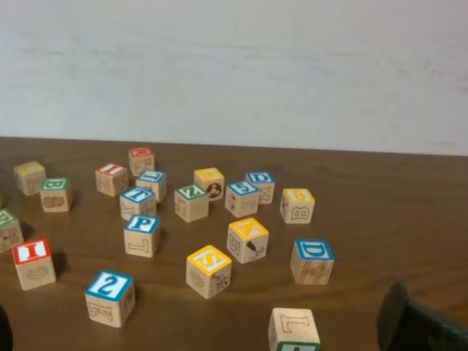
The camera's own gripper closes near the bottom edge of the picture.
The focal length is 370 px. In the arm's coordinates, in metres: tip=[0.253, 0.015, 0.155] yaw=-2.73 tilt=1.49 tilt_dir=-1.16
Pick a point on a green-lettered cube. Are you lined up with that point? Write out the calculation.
Green-lettered cube: at (292, 327)
Spot straight below the gripper: below the picture
Offset right in the picture ≈ 0.072 m
Offset up in the picture ≈ 0.114 m
Picture right, in the arm's axes = (cos(yaw), sin(yaw)) = (cos(-2.73), sin(-2.73)) = (-0.916, -0.400)
Picture up, in the arm's axes = (-sin(yaw), cos(yaw)) = (0.400, -0.916)
Move = offset right × picture right + offset up × picture up = 0.072 × (-0.916, -0.400) + 0.114 × (0.400, -0.916) = (-0.020, -0.133) m
New position = tip + move = (0.253, 0.015) + (-0.020, -0.133) = (0.233, -0.118) m
Length of the move = √((-0.020)² + (-0.133)²) = 0.134 m
Lined up (within 0.02 m)? 0.134 ≥ 0.02, so no
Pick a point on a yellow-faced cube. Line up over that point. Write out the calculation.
Yellow-faced cube: at (208, 263)
Spot straight below the gripper: below the picture
Offset right in the picture ≈ 0.014 m
Offset up in the picture ≈ 0.180 m
Picture right, in the arm's axes = (cos(yaw), sin(yaw)) = (cos(-2.73), sin(-2.73)) = (-0.916, -0.400)
Picture up, in the arm's axes = (-sin(yaw), cos(yaw)) = (0.400, -0.916)
Move = offset right × picture right + offset up × picture up = 0.014 × (-0.916, -0.400) + 0.180 × (0.400, -0.916) = (0.059, -0.170) m
New position = tip + move = (0.253, 0.015) + (0.059, -0.170) = (0.312, -0.155) m
Length of the move = √(0.059² + (-0.170)²) = 0.180 m
Already lined up (within 0.02 m)? 0.180 ≥ 0.02, so no
